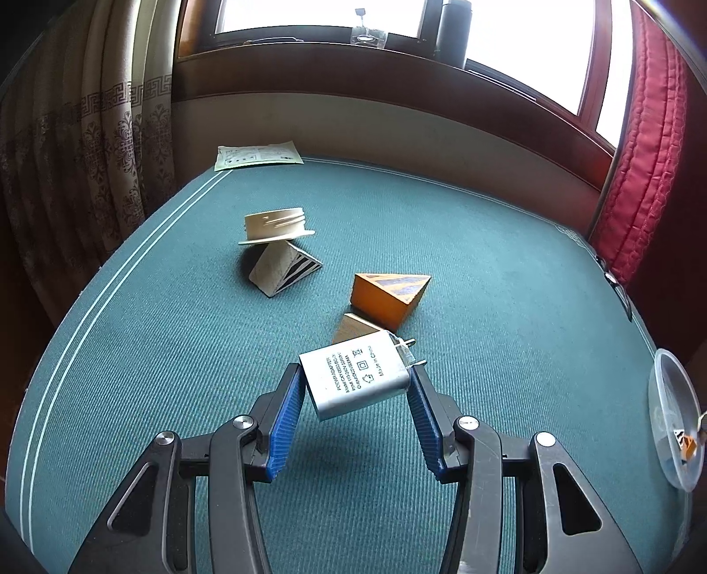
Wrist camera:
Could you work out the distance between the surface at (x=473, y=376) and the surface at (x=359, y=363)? 106mm
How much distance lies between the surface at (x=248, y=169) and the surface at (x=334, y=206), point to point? 178mm
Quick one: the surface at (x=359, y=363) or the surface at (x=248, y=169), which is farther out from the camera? the surface at (x=248, y=169)
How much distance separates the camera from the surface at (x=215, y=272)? 204mm
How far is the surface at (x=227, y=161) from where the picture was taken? 370mm
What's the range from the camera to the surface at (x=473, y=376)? 174mm
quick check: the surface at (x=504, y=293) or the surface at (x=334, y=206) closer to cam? the surface at (x=504, y=293)
